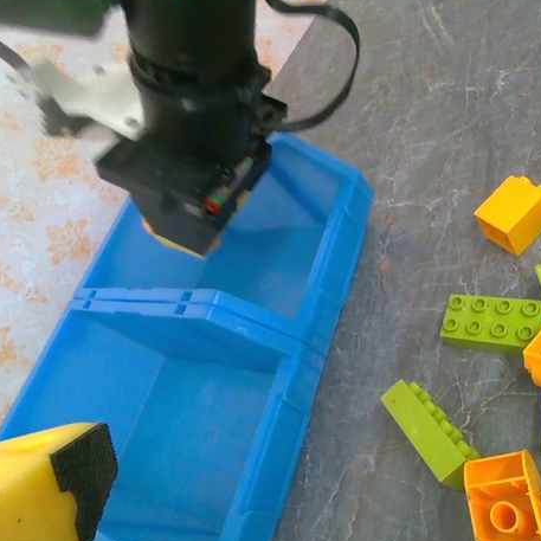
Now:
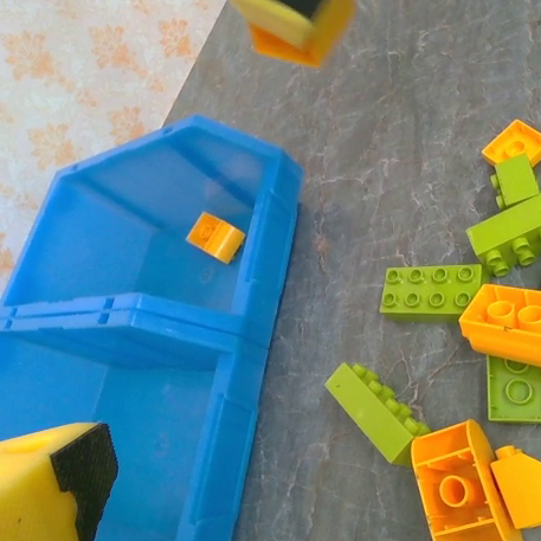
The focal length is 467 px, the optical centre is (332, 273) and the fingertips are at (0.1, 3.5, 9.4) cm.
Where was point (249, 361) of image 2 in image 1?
[308, 367]
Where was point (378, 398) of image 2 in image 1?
[433, 418]
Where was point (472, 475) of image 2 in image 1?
[524, 504]
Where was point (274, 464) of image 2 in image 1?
[318, 469]
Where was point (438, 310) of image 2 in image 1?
[500, 340]
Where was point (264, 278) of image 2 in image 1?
[329, 290]
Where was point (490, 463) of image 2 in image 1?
out of view
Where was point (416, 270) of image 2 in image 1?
[480, 299]
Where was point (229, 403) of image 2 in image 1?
[286, 404]
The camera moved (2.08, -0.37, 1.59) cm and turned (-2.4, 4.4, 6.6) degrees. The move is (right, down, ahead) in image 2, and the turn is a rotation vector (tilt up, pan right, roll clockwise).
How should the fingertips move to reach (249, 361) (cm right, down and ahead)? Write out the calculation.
In image 1: (308, 367)
Lens distortion: small
With the camera's turn undone = (308, 367) rotated by (2.4, -4.4, -6.6) degrees = (282, 352)
Disparity in x = 282 - 249 = 33 px
Pixels from centre = 282 - 332 = -50 px
Depth = (focal length * move right - pixels from centre * move ahead) / disparity = (467 * 2.08 - (-50) * 1.59) / 33 = (971.36 - (-79.5)) / 33 = 1050.86 / 33 = 31.8 cm
Right of the camera = (x - centre x) * depth / focal length = (249 - 332) * 31.8 / 467 = -5.7 cm
Down from the camera = (y - centre y) * depth / focal length = (361 - 273) * 31.8 / 467 = 6.0 cm
From the fingertips = (right, down, depth) - fingertips = (-5.7, 6.0, 31.8) - (0.1, 3.5, 9.4) = (-5.8, 2.5, 22.4) cm
Between the fingers? no
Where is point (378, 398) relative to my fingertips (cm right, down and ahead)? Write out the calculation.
In image 1: (433, 418)
Lens distortion: small
With the camera's turn undone = (433, 418) rotated by (2.4, -4.4, -6.6) degrees = (410, 385)
Disparity in x = 410 - 378 = 32 px
Pixels from centre = 410 - 332 = 78 px
Depth = (focal length * move right - pixels from centre * move ahead) / disparity = (467 * 2.08 - 78 * 1.59) / 32 = (971.36 - 124.02) / 32 = 847.34 / 32 = 26.5 cm
Right of the camera = (x - centre x) * depth / focal length = (378 - 332) * 26.5 / 467 = 2.6 cm
Down from the camera = (y - centre y) * depth / focal length = (398 - 273) * 26.5 / 467 = 7.1 cm
From the fingertips = (right, down, depth) - fingertips = (2.6, 7.1, 26.5) - (0.1, 3.5, 9.4) = (2.5, 3.6, 17.1) cm
Between the fingers? no
